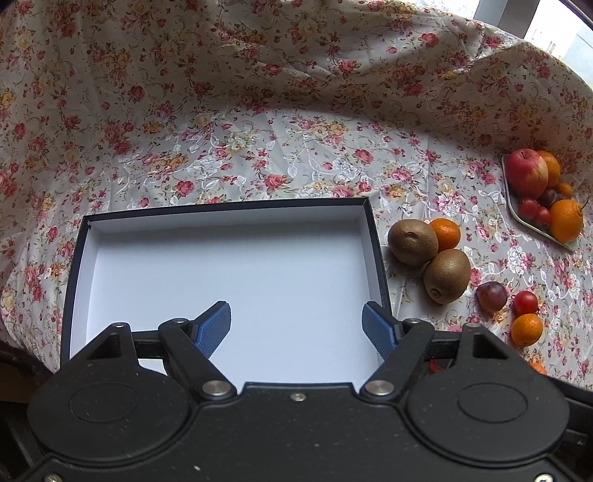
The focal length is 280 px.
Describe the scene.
An empty white rectangular tray with a black rim sits on a floral cloth, with a black gripper with blue pads in the foreground. To the right are loose fruits, including two brown kiwis and some small orange citrus. Further right, a small dish holds more fruit.
Please give distance of pixel (300, 114) from the mandarin seen at (446, 233). Give it in millimeters.
257 mm
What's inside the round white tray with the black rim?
The tray is rectangular, and it looks empty.
how far away is the mandarin seen at (446, 233) from the camera in this shot
Give it in millimeters.
262 mm
Out of pixel (407, 383) and pixel (501, 77), which is closer in?
Pixel (407, 383)
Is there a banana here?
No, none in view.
Depth estimate for pixel (387, 112), please. Give it in millimeters.
377 mm
